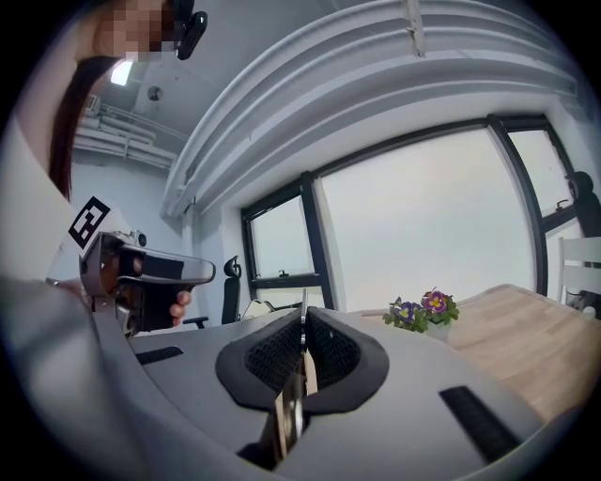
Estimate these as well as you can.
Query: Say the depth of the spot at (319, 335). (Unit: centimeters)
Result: Estimated at 9.1 centimeters.
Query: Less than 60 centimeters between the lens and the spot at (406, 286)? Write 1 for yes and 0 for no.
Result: 0
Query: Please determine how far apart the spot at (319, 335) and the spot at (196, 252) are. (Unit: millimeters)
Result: It's about 2144 millimeters.
